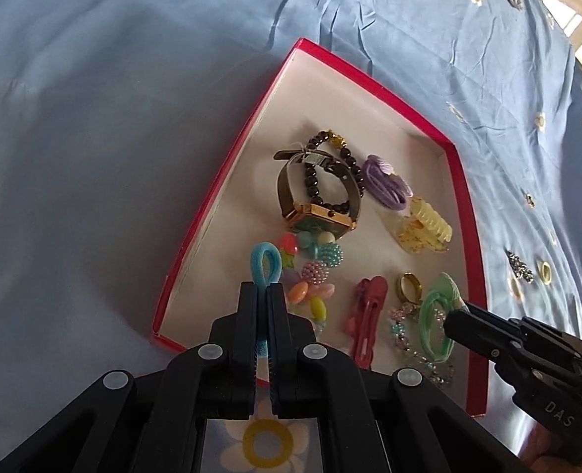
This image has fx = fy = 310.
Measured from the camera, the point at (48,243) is 4.5in away.
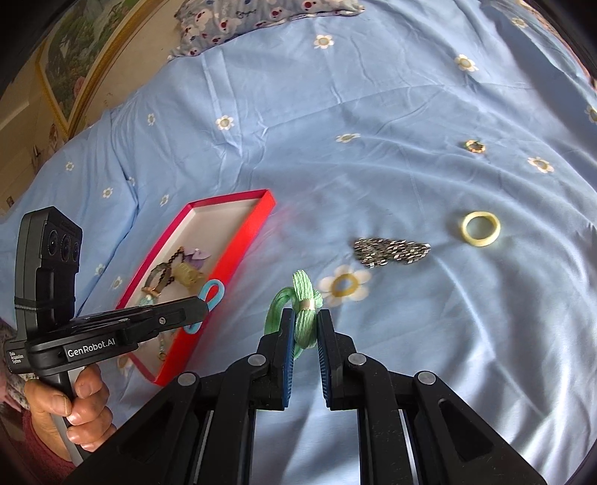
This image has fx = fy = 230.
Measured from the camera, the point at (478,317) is 4.7in away.
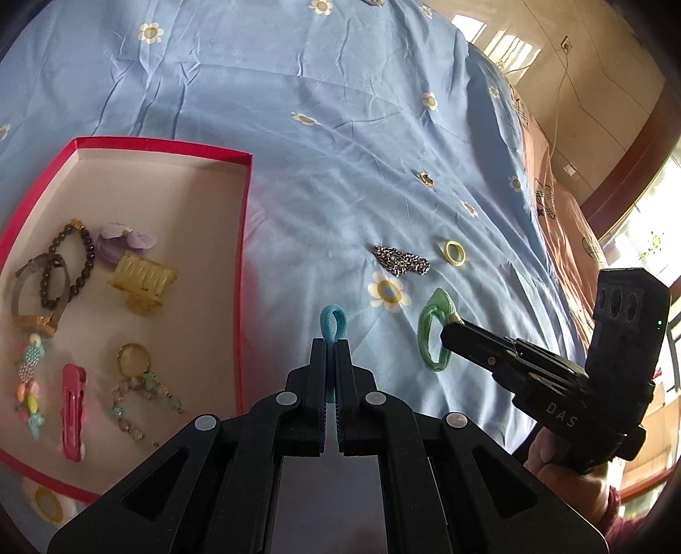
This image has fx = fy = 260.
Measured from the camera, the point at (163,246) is 6.7in away.
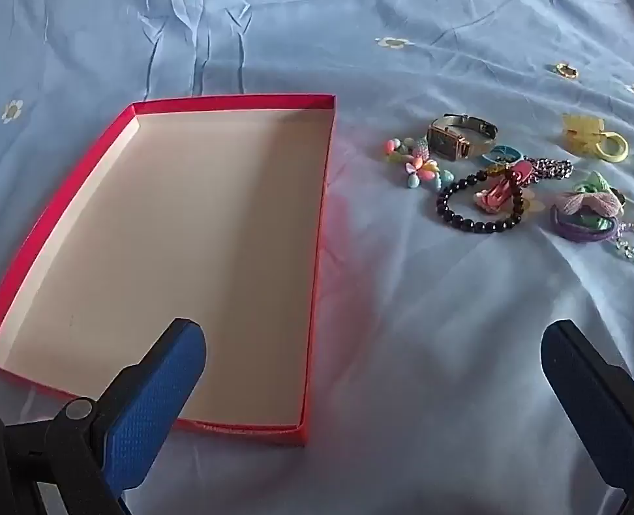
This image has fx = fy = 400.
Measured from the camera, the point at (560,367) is 3.4in away.
